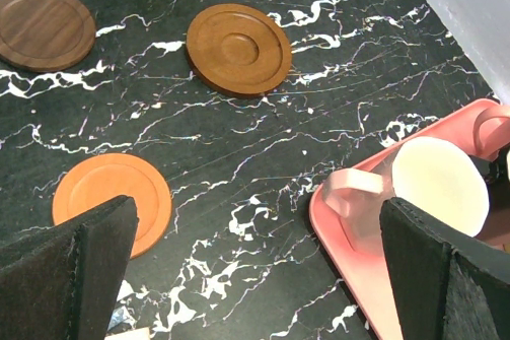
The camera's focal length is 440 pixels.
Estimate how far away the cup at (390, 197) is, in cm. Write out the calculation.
Real size ≈ 11.9 cm
Edge pixels: (333, 209), (482, 179)
Apparent size = √((482 - 333)² + (209 - 179)²) = 152 px
Distance from the camera = focal length × real size / apparent size = 440 × 11.9 / 152 = 34.4 cm
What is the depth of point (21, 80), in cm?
37.3
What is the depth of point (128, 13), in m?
0.43
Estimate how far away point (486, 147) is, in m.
0.47
